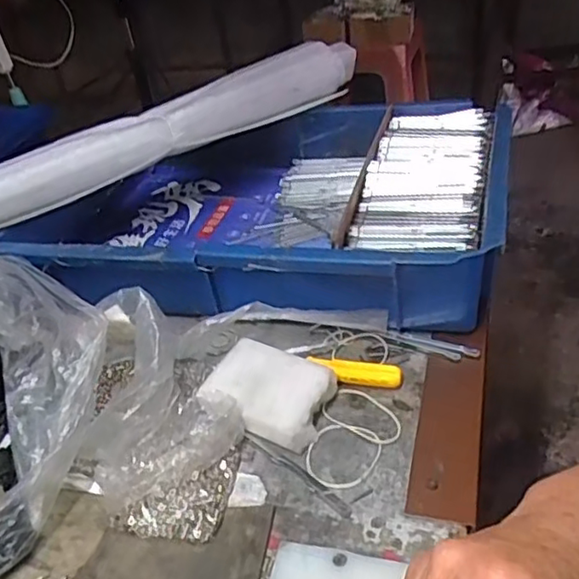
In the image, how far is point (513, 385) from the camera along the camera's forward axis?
121.0cm

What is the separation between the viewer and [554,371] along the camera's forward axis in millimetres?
1240

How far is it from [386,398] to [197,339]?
14.6 cm

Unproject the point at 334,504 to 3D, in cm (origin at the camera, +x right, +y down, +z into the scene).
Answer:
(2.6, 12.7, 37.2)

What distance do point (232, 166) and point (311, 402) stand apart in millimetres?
370

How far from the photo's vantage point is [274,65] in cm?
62.7

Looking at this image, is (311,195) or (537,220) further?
(537,220)

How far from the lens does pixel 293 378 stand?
42.9 cm

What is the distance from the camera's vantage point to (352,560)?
33.4 centimetres

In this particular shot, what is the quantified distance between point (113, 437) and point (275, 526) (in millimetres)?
120

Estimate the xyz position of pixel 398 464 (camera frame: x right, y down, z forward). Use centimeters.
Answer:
(6.7, 10.8, 38.8)

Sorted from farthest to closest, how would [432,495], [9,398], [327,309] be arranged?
[327,309] → [9,398] → [432,495]

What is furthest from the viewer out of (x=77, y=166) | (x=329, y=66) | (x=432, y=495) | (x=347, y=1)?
(x=347, y=1)

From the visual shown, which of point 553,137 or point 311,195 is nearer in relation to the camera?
point 311,195

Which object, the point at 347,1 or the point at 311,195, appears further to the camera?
the point at 347,1

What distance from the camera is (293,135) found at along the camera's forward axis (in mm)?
681

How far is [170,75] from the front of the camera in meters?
2.29

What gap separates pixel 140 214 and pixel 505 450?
0.79 m

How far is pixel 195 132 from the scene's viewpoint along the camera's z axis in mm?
595

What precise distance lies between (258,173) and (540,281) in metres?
0.97

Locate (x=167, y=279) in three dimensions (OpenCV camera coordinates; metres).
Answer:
(-0.097, -0.008, 0.497)

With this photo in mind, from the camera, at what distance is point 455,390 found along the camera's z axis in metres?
0.43

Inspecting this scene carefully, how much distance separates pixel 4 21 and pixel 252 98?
173.4 centimetres
